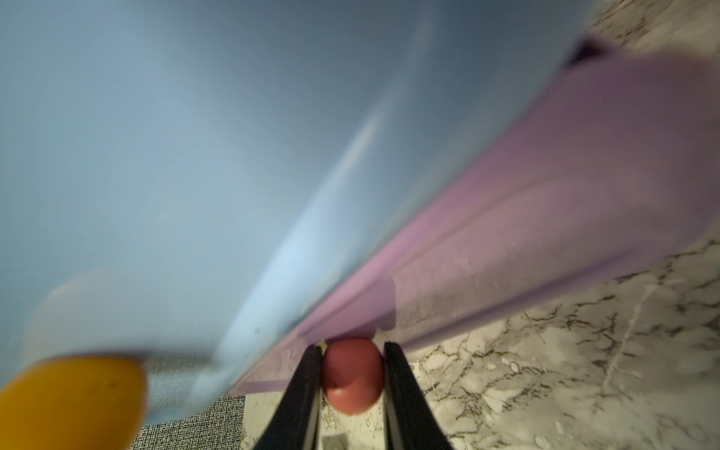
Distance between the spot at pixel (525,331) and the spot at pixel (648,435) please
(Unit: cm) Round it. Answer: 5
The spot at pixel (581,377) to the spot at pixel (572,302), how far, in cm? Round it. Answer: 3
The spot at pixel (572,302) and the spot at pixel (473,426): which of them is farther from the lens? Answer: spot at pixel (473,426)
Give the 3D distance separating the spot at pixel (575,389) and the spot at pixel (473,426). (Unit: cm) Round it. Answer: 7
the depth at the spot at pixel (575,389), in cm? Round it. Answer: 13
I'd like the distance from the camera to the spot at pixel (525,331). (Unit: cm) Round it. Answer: 15
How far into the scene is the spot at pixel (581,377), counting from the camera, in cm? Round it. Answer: 13
